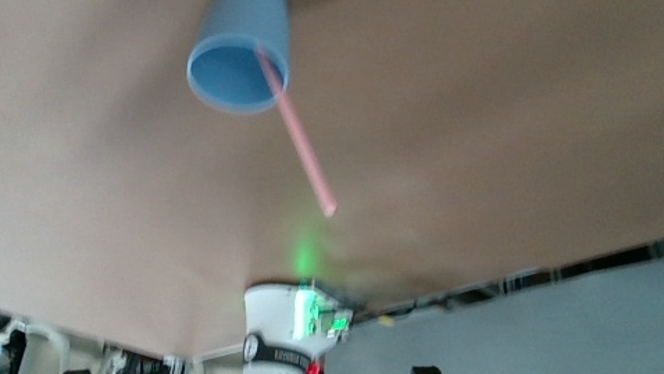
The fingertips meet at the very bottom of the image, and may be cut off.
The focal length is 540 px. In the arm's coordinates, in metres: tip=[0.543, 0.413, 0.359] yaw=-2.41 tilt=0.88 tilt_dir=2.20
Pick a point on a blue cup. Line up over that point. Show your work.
Blue cup: pixel (247, 18)
Spot straight below the gripper: above the image
Gap right in the image ≈ -0.050 m
Gap up in the image ≈ -0.103 m
Image right, in the arm's axes = (cos(yaw), sin(yaw)) = (cos(-2.41), sin(-2.41)) = (-0.744, -0.668)
Image up, in the arm's axes = (-sin(yaw), cos(yaw)) = (0.668, -0.744)
Move = gap right × image right + gap up × image up = -0.050 × (-0.744, -0.668) + (-0.103) × (0.668, -0.744) = (-0.032, 0.110) m
Goal = tip + move = (0.543, 0.413) + (-0.032, 0.110) = (0.511, 0.523) m
Length of the move = √((-0.032)² + 0.110²) = 0.115 m
Lined up already (within 0.02 m)? 0.115 ≥ 0.02, so no
